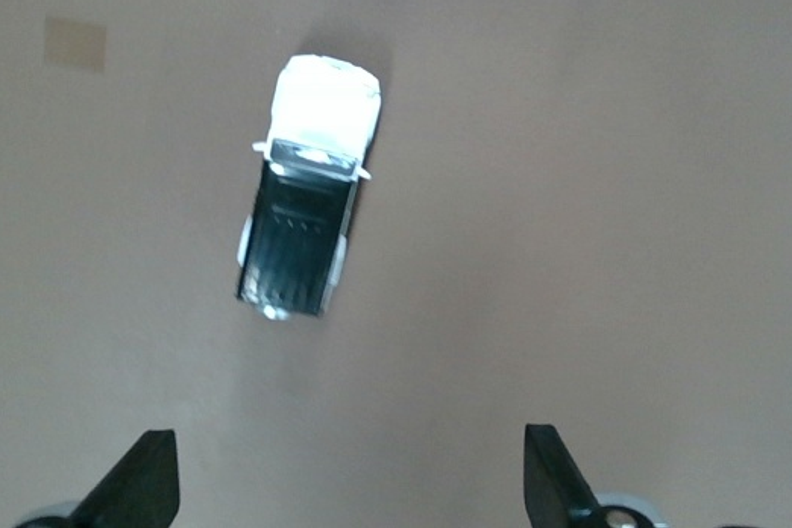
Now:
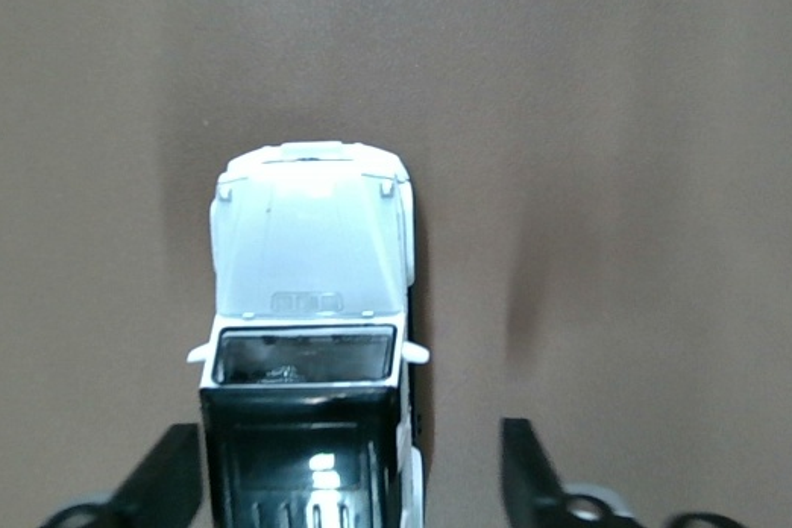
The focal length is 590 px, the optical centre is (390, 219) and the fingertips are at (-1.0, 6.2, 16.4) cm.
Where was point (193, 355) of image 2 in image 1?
[255, 146]
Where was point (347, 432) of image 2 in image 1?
[330, 192]
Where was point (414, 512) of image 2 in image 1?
[339, 261]
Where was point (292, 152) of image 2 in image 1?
[327, 61]
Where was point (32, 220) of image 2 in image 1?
[164, 57]
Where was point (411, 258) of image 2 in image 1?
[372, 134]
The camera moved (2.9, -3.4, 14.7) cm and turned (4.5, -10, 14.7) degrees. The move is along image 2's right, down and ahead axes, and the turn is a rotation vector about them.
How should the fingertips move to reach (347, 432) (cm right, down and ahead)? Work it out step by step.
In image 1: (330, 192)
Lens distortion: small
With the camera's turn undone = (330, 192) rotated by (-4.5, 10, -14.7) degrees = (433, 241)
Parallax in y = 241 - 432 = -191 px
Pixels from centre = 241 - 219 = 22 px
Depth = (focal length * move down - pixels from centre * move ahead) / parallax = (590 * (-3.4) - 22 * 14.7) / (-191) = (-2006 - 323.4) / (-191) = -2329.4 / (-191) = 12.2 cm
Right of the camera = (x - centre x) * depth / focal length = (347 - 390) * 12.2 / 590 = -0.9 cm
Down from the camera = (y - centre y) * depth / focal length = (432 - 219) * 12.2 / 590 = 4.4 cm
Offset = (right, down, depth) - fingertips = (-0.9, 4.4, 12.2) - (-1.0, 6.2, 16.4) = (0.1, -1.8, -4.2) cm
Between the fingers? no
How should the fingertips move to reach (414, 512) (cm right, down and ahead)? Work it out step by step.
In image 1: (339, 261)
Lens distortion: small
With the camera's turn undone = (339, 261) rotated by (-4.5, 10, -14.7) degrees = (460, 306)
Parallax in y = 306 - 512 = -206 px
Pixels from centre = 306 - 219 = 87 px
Depth = (focal length * move down - pixels from centre * move ahead) / parallax = (590 * (-3.4) - 87 * 14.7) / (-206) = (-2006 - 1278.9) / (-206) = -3284.9 / (-206) = 15.9 cm
Right of the camera = (x - centre x) * depth / focal length = (414 - 390) * 15.9 / 590 = 0.6 cm
Down from the camera = (y - centre y) * depth / focal length = (512 - 219) * 15.9 / 590 = 7.9 cm
Offset = (right, down, depth) - fingertips = (0.6, 7.9, 15.9) - (-1.0, 6.2, 16.4) = (1.6, 1.7, -0.5) cm
Between the fingers? maybe
